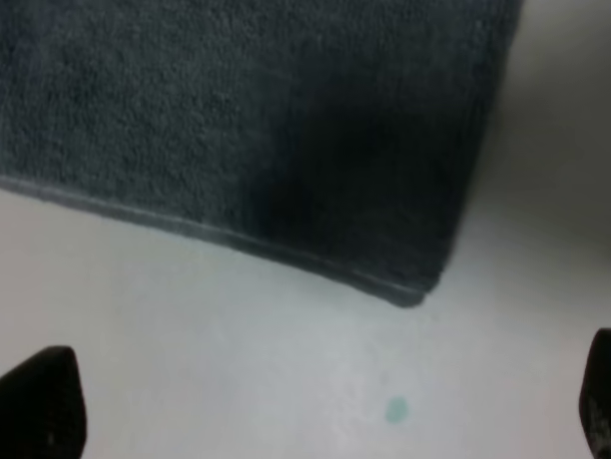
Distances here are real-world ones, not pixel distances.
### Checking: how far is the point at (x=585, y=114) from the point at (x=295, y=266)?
approx 3.1 inches

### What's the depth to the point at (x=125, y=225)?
7.1 inches.

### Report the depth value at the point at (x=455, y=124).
Around 5.8 inches.

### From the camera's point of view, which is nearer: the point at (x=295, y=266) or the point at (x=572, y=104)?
Closer: the point at (x=572, y=104)

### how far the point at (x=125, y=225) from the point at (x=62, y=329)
I'd say 1.6 inches.

